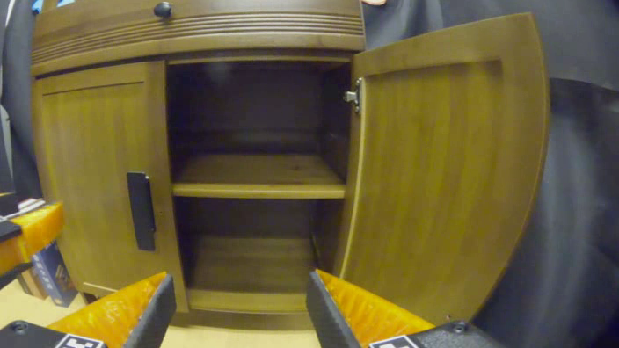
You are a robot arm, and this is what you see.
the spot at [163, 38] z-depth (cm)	31.5
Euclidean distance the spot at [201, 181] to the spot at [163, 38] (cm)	26.1
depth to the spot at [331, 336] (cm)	10.4
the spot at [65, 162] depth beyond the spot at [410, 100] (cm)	7.5
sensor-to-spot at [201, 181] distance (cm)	42.3
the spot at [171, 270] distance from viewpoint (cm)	43.7
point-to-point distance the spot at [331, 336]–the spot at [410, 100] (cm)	24.8
